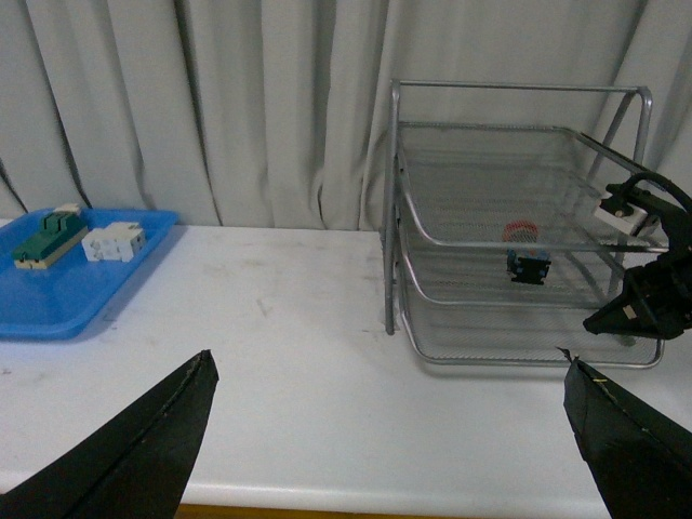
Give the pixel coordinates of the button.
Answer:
(528,253)

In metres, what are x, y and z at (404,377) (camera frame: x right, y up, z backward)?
(0.061, -0.116, -0.447)

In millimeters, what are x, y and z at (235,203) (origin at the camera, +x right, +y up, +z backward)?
(-186, 104, -723)

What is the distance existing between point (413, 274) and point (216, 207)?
427 mm

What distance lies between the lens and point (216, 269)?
2.066 feet

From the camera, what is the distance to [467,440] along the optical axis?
38.3 cm

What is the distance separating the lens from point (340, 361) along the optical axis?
469 mm

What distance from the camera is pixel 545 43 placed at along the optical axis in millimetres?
574

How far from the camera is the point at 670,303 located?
341 millimetres

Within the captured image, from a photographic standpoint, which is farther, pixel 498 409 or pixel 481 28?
pixel 481 28

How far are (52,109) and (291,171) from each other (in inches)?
14.53

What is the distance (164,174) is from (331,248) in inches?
11.59

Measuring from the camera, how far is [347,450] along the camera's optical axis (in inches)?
14.68

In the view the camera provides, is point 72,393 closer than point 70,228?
Yes

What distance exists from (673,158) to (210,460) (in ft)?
2.411

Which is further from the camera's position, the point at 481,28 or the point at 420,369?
the point at 481,28

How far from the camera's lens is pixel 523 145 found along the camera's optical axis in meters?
0.645

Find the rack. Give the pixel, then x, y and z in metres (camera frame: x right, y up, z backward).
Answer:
(391, 216), at (0.052, 0.056, -0.496)

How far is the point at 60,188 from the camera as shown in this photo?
719mm
